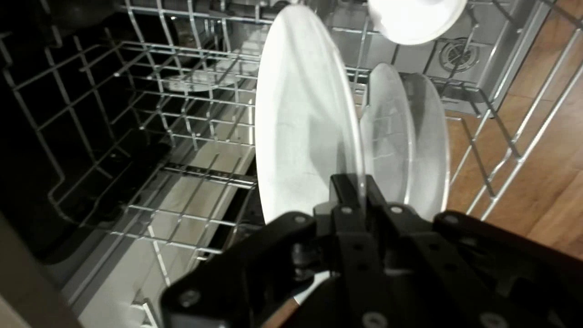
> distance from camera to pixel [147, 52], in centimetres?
About 49.5 centimetres
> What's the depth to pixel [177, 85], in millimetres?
About 548 millimetres
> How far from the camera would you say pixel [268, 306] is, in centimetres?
About 10.8 centimetres
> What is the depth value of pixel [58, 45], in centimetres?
About 40.3 centimetres
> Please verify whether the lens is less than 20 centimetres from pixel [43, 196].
No
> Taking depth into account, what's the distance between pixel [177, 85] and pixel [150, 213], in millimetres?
About 211 millimetres
